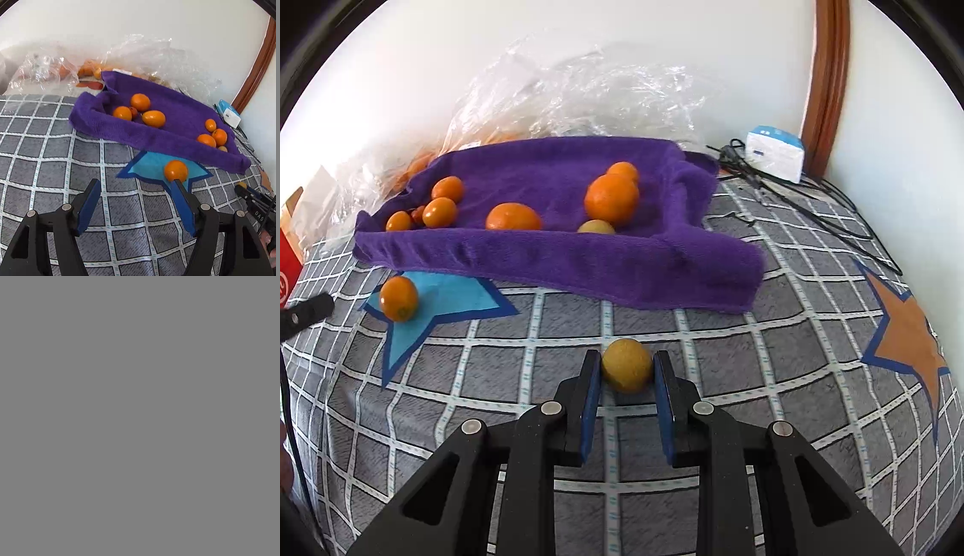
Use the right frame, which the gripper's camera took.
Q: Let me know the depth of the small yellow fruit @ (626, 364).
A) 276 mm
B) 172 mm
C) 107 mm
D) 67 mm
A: C
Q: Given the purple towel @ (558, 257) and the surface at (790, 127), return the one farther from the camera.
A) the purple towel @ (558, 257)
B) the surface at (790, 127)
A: B
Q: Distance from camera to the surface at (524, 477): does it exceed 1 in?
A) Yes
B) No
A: A
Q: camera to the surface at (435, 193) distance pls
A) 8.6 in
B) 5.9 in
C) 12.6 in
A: A
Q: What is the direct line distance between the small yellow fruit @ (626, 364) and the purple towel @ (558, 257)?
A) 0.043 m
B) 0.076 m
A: B
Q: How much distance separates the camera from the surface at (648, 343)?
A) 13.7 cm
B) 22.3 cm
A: A
